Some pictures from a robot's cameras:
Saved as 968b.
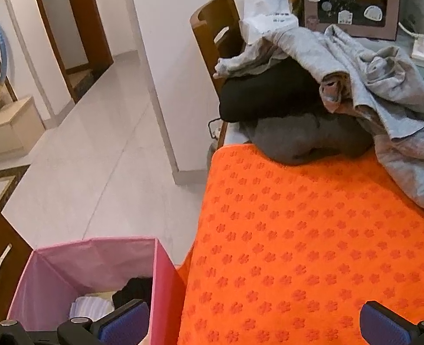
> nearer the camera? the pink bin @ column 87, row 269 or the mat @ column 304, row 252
It's the mat.
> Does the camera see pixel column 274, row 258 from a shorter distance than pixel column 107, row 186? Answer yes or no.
Yes.
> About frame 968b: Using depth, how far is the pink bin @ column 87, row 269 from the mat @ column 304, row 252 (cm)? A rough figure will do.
Looks like 44 cm.
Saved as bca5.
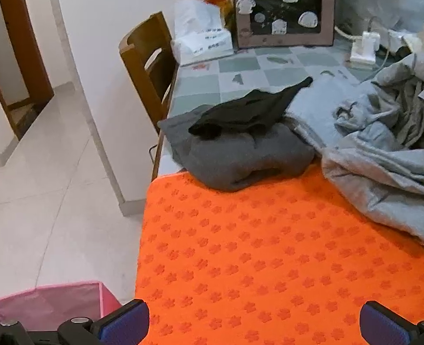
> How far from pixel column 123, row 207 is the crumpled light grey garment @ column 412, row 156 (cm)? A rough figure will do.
The distance is about 141 cm.
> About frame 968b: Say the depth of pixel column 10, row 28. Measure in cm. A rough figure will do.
203 cm.
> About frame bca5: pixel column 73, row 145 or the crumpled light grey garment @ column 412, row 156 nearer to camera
The crumpled light grey garment @ column 412, row 156 is in front.
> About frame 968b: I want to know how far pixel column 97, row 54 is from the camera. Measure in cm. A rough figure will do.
Approximately 341 cm.
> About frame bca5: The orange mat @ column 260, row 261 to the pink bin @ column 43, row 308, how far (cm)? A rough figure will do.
I get 41 cm.
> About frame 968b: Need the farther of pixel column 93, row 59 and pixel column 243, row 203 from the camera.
It's pixel column 93, row 59.
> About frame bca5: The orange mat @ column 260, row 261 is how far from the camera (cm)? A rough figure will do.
It's 31 cm away.
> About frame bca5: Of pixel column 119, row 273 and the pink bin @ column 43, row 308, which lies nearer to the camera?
Going with the pink bin @ column 43, row 308.
